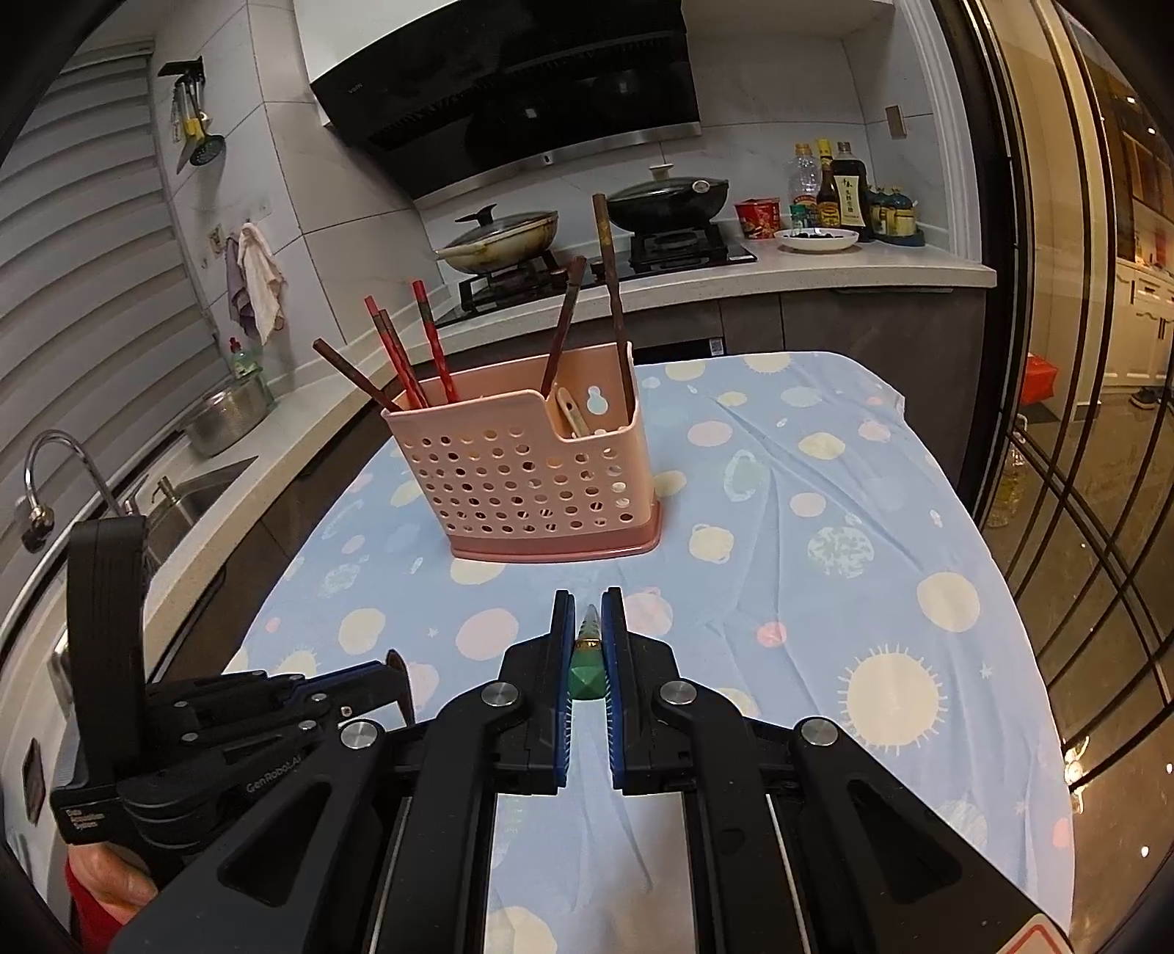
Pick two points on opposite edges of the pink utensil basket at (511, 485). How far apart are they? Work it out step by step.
Physical size ≈ 15.9 cm
Edge pixels: (502, 363), (540, 561)
Apparent size = √((540 - 502)² + (561 - 363)²) = 202 px
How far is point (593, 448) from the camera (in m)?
0.295
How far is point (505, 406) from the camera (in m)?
0.282
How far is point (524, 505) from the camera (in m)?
0.334
